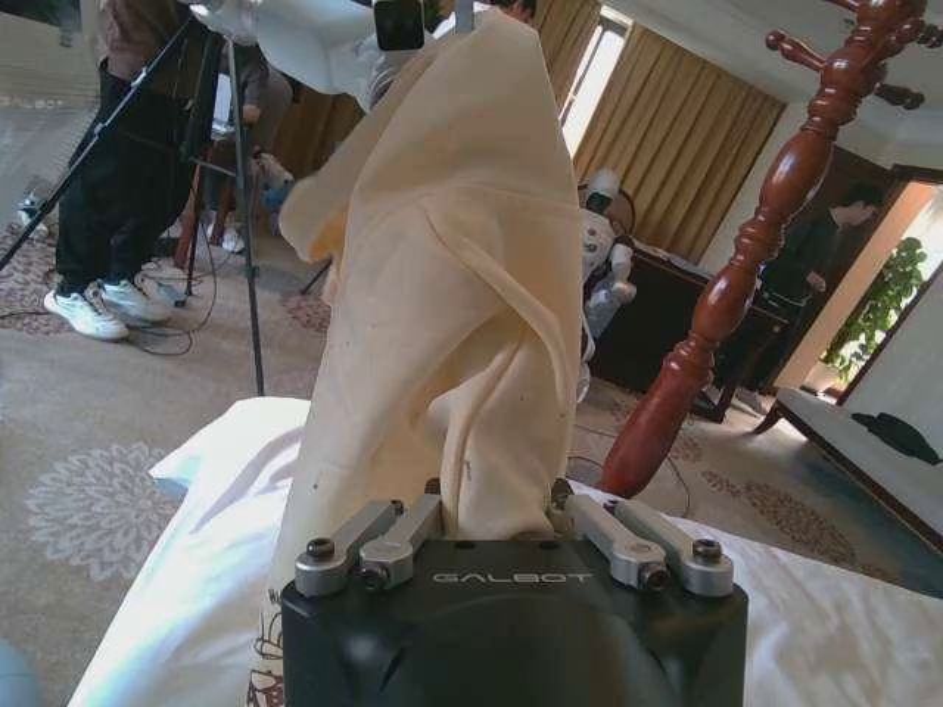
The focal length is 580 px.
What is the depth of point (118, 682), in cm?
44.8
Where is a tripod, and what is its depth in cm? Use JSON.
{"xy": [201, 114], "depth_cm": 169.4}
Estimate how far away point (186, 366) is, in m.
1.91
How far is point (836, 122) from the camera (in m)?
0.90
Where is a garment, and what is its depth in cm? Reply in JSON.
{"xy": [128, 192], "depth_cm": 172.2}
